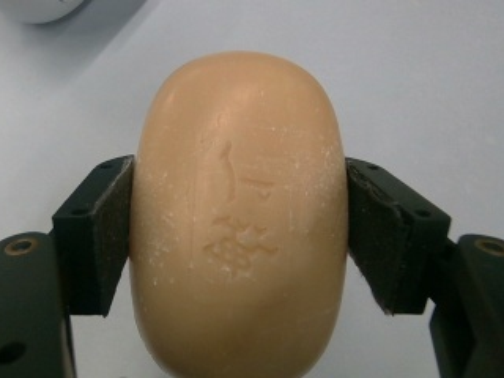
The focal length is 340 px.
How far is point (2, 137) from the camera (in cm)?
20.8
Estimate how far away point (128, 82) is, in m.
0.213
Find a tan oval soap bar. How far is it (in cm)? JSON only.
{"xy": [238, 203], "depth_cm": 8.0}
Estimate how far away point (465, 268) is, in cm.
6.4
